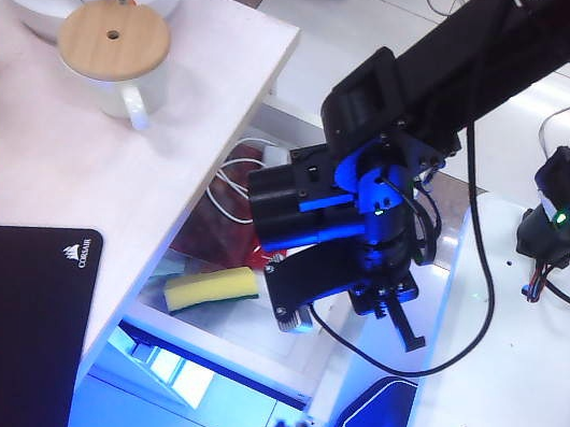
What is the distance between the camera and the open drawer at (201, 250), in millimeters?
627
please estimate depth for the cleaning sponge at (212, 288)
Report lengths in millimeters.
563
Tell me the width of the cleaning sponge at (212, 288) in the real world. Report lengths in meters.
0.036
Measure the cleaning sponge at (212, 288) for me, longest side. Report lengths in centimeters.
10.4
